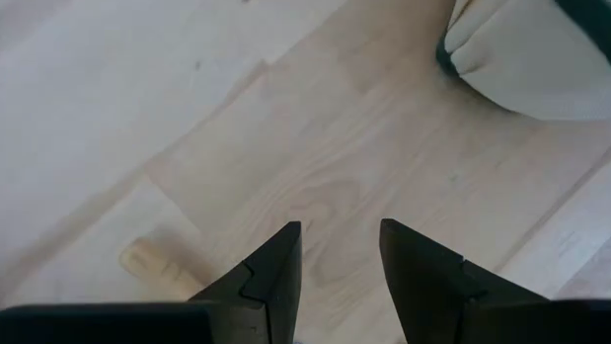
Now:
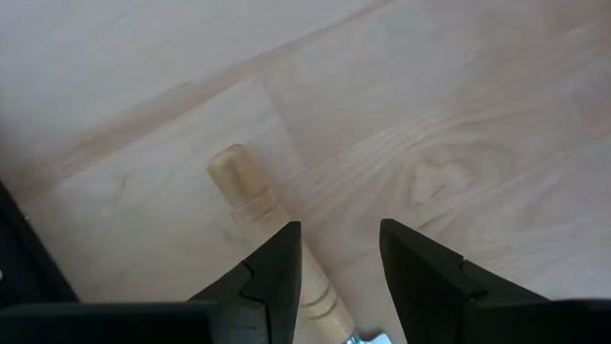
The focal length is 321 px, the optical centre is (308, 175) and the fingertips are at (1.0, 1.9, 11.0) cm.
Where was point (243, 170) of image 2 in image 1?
[145, 257]
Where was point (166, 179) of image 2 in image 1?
[90, 278]
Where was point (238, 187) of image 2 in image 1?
[146, 269]
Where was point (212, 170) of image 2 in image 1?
[123, 263]
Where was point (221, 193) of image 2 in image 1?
[136, 277]
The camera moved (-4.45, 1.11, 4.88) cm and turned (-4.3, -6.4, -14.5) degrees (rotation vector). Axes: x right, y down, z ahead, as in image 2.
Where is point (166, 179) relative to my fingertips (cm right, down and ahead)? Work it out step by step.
Same point in image 1: (90, 278)
Lens distortion: small
Without the rotation = (90, 278) rotated by (4.3, 6.4, 14.5) degrees = (127, 198)
Parallax in x = 127 - 166 = -39 px
Pixels from centre = 127 - 308 = -181 px
Depth = (focal length * move right - pixels from centre * move ahead) / parallax = (321 * (-4.45) - (-181) * 4.88) / (-39) = (-1428.45 - (-883.28)) / (-39) = -545.17 / (-39) = 14.0 cm
Right of the camera = (x - centre x) * depth / focal length = (166 - 308) * 14.0 / 321 = -6.2 cm
Down from the camera = (y - centre y) * depth / focal length = (179 - 175) * 14.0 / 321 = 0.2 cm
From the fingertips = (right, down, depth) - fingertips = (-6.2, 0.2, 14.0) - (1.0, 1.9, 11.0) = (-7.2, -1.7, 3.0) cm
Is that point where the fingertips would close? no
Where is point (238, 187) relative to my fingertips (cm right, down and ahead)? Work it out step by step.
Same point in image 1: (146, 269)
Lens distortion: small
Without the rotation = (146, 269) rotated by (4.3, 6.4, 14.5) degrees = (176, 203)
Parallax in x = 176 - 238 = -62 px
Pixels from centre = 176 - 308 = -132 px
Depth = (focal length * move right - pixels from centre * move ahead) / parallax = (321 * (-4.45) - (-132) * 4.88) / (-62) = (-1428.45 - (-644.16)) / (-62) = -784.29 / (-62) = 12.6 cm
Right of the camera = (x - centre x) * depth / focal length = (238 - 308) * 12.6 / 321 = -2.7 cm
Down from the camera = (y - centre y) * depth / focal length = (187 - 175) * 12.6 / 321 = 0.5 cm
From the fingertips = (right, down, depth) - fingertips = (-2.7, 0.5, 12.6) - (1.0, 1.9, 11.0) = (-3.7, -1.4, 1.6) cm
Is that point where the fingertips would close? no
